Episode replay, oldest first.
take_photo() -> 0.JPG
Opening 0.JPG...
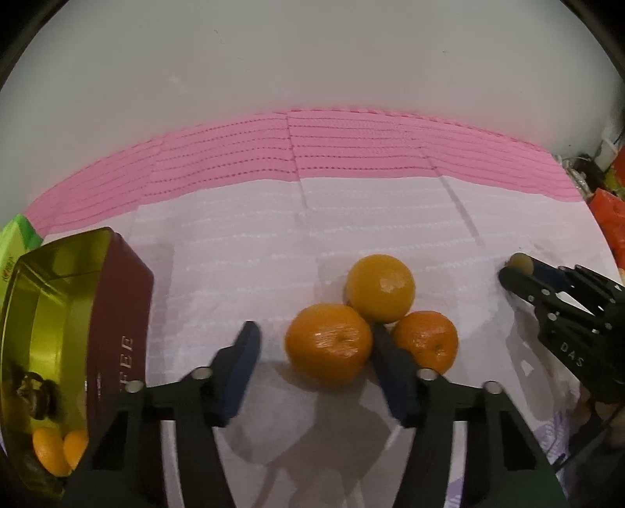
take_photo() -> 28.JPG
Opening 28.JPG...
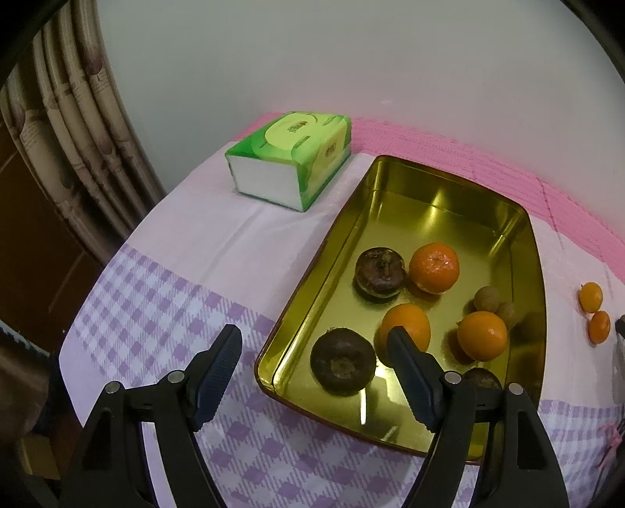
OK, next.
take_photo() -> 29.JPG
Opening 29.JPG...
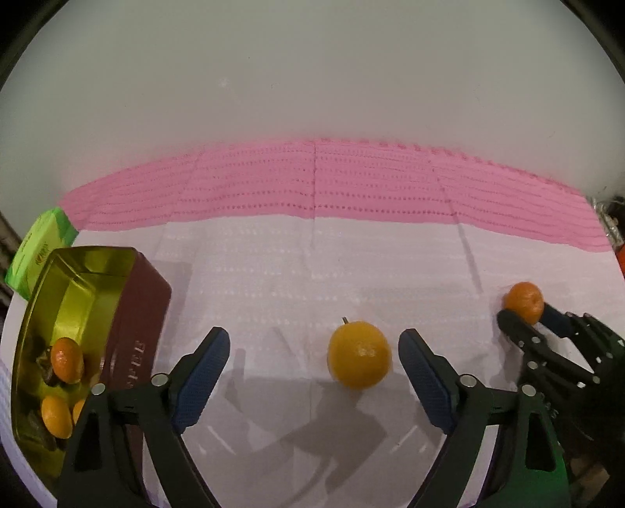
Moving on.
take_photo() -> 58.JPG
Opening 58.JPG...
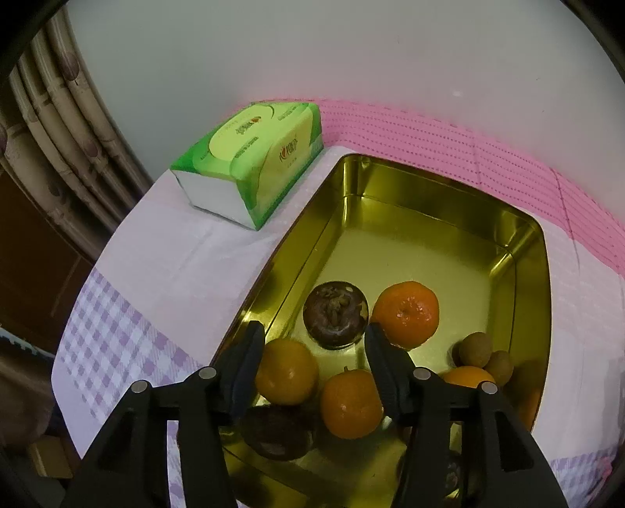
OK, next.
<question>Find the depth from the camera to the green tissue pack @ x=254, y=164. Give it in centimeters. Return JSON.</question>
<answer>{"estimate_cm": 18.0}</answer>
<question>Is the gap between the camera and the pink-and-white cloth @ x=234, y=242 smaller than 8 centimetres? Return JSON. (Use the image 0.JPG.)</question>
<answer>{"estimate": false}</answer>
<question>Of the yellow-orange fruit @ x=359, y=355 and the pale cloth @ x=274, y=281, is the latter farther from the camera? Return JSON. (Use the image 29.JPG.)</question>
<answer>{"estimate": true}</answer>
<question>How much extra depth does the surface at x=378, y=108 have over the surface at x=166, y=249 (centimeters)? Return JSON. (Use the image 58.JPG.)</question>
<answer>{"estimate_cm": 9.5}</answer>
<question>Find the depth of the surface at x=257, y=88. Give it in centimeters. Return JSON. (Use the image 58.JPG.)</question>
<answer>{"estimate_cm": 36.7}</answer>
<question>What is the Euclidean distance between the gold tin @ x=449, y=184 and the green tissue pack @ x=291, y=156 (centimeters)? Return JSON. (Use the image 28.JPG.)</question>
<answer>{"estimate_cm": 17.2}</answer>
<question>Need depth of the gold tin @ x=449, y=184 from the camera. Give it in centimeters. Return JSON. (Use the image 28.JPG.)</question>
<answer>{"estimate_cm": 22.4}</answer>
